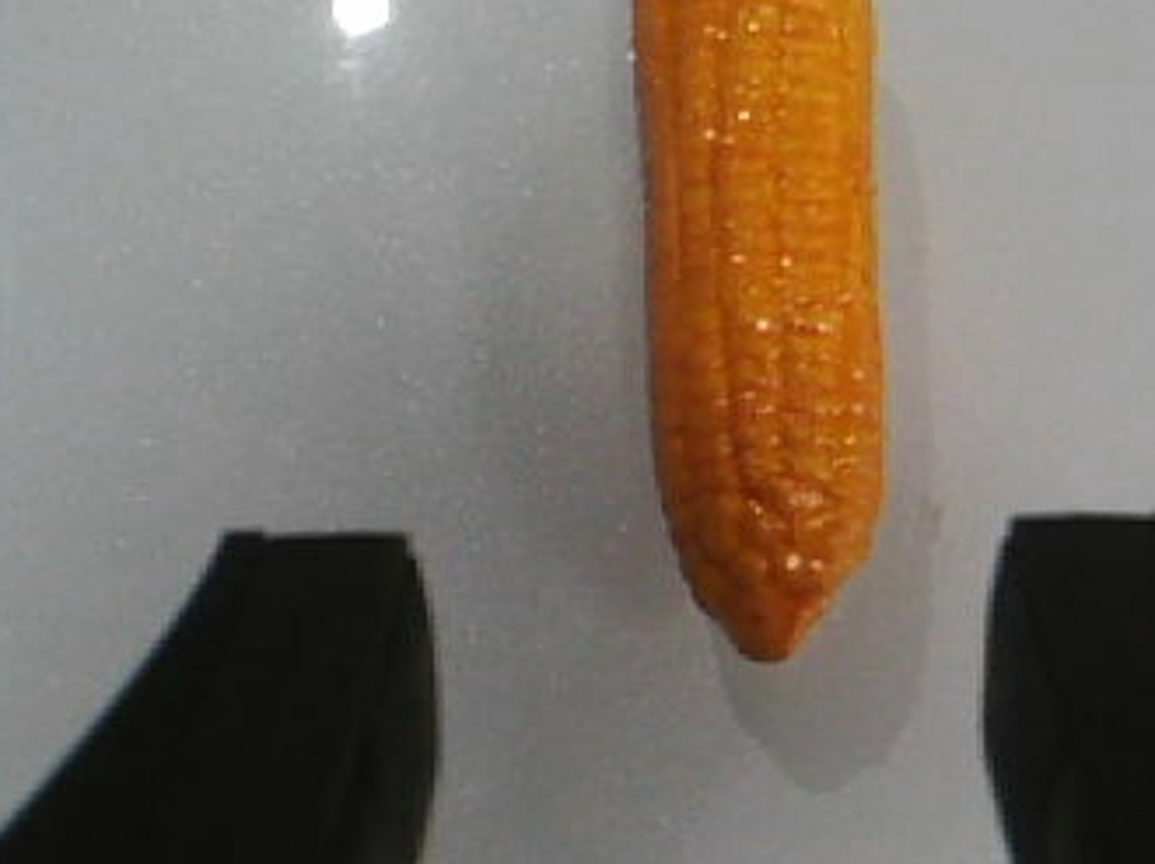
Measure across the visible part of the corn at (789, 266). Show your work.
Real span ≈ 3.8 cm
Edges: (650, 270), (878, 265)
Apparent span = √((878 − 650)² + (270 − 265)²) = 228 px
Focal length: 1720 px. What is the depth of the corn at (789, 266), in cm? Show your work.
Distance = focal length × real span ÷ apparent span = 1720 × 3.8 ÷ 228 = 28.7 cm
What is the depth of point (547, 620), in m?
0.299
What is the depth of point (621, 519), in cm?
30.5
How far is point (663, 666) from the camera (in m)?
0.295
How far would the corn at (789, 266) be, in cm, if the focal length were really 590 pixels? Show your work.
Distance = focal length × real span ÷ apparent span = 590 × 3.8 ÷ 228 = 9.8 cm
